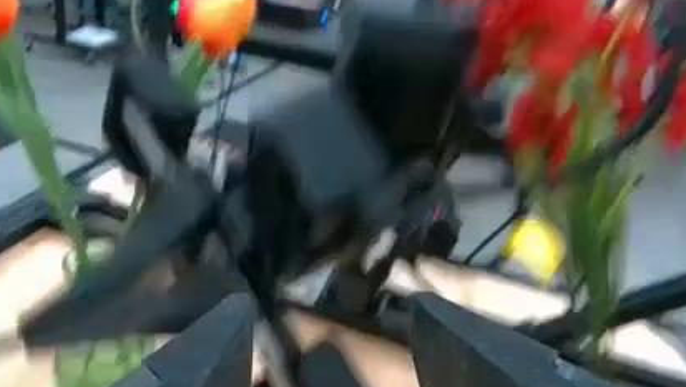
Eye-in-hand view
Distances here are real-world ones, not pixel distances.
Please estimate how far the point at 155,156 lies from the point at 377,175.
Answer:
10.9 cm
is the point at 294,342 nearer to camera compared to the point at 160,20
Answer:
Yes
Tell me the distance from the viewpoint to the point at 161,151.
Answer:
23.7 cm
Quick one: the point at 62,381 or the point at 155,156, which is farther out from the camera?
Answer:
The point at 62,381
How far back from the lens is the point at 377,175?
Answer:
19.5 cm
